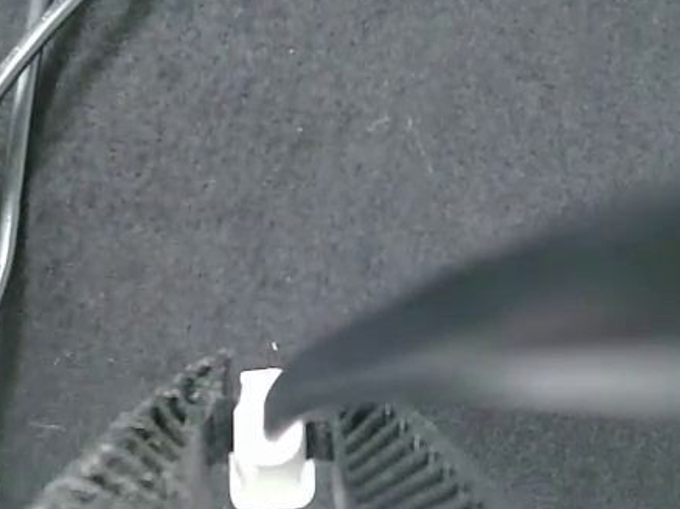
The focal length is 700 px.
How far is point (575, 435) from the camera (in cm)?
16.0
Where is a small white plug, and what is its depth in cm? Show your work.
Position in the image: (267, 461)
Opposite edges: (233, 440), (305, 440)
Span in pixels = 305 − 233 = 72 px
Actual span ≈ 1.2 cm
Depth = focal length × actual span / span in pixels = 700 × 1.2 / 72 = 11.7 cm
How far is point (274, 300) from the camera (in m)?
0.167
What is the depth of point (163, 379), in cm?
16.6
